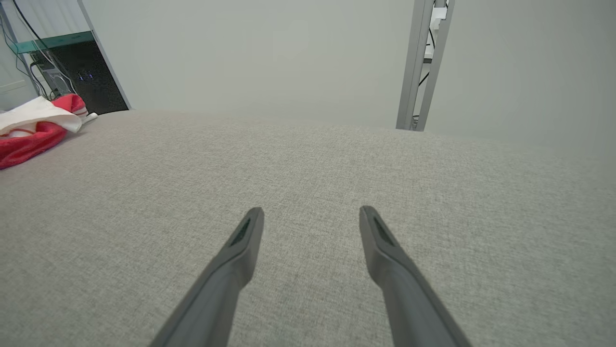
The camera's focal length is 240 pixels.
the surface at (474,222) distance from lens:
162 millimeters
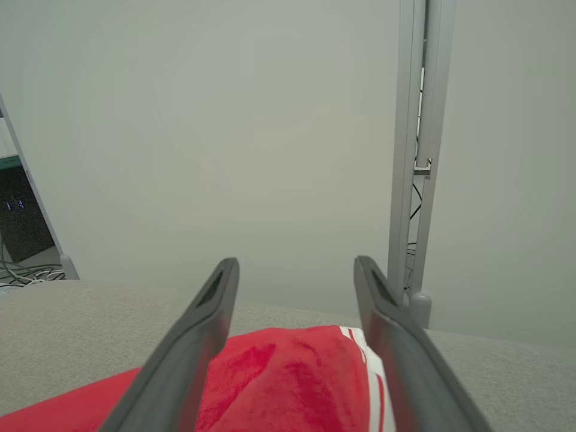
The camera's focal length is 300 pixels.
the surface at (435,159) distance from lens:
472 millimeters
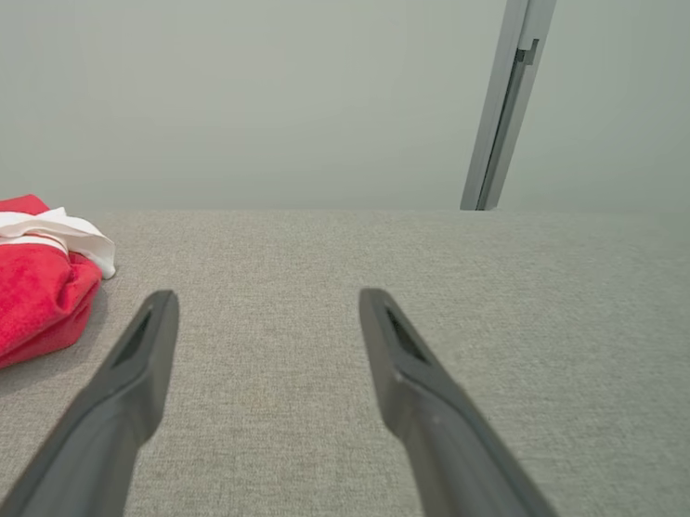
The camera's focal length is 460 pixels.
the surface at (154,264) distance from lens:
336 millimeters
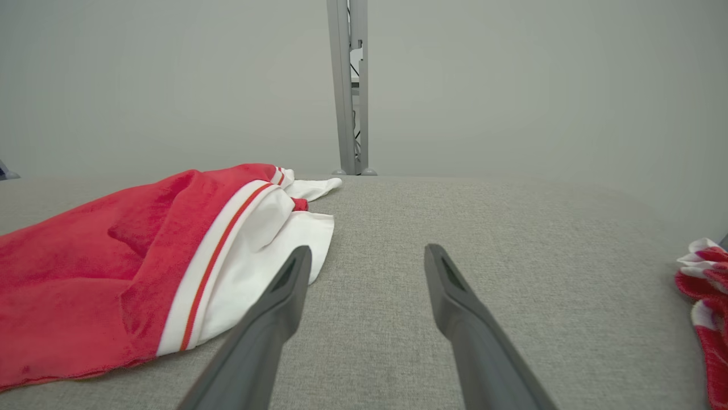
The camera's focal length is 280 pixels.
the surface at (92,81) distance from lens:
584 millimeters
